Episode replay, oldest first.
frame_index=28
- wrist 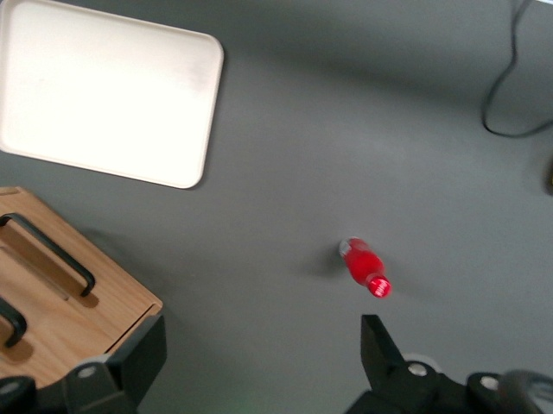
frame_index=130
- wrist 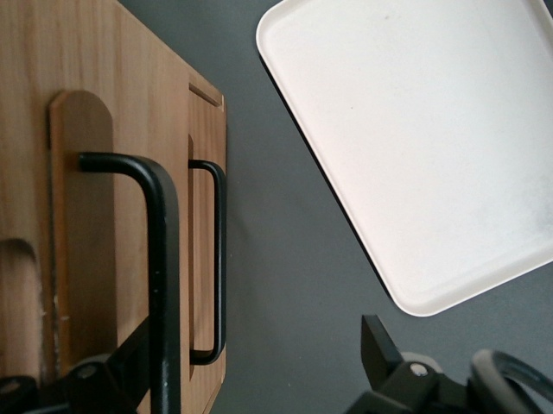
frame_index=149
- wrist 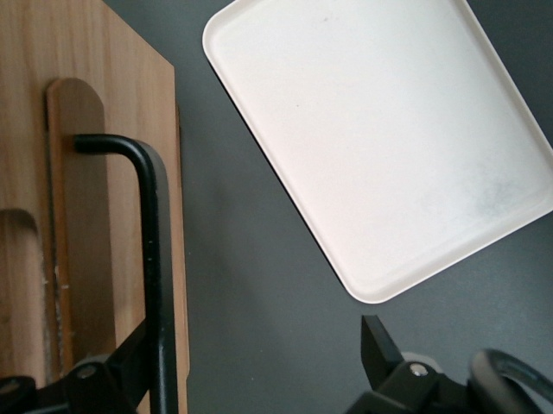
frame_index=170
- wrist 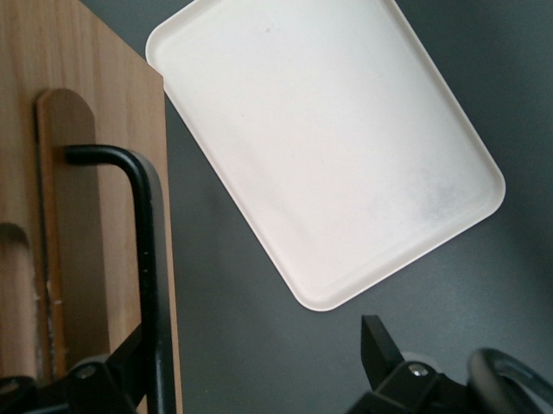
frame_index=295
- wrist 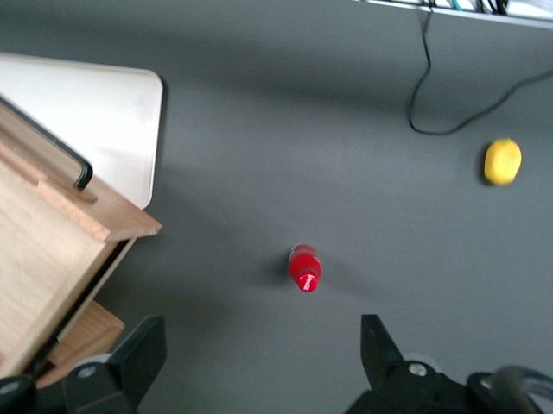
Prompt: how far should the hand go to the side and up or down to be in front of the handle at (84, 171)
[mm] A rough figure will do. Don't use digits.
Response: left two hundred sixteen millimetres and up sixty-five millimetres

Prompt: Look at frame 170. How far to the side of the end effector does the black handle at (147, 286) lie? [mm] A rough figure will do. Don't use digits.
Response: left thirty-nine millimetres

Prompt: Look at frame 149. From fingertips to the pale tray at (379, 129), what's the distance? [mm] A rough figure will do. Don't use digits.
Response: two hundred ninety millimetres

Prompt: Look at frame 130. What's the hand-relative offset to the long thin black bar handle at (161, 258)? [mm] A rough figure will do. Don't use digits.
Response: left thirty-three millimetres, up thirty-nine millimetres and back thirty millimetres

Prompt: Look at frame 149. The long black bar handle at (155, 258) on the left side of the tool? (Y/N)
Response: Y

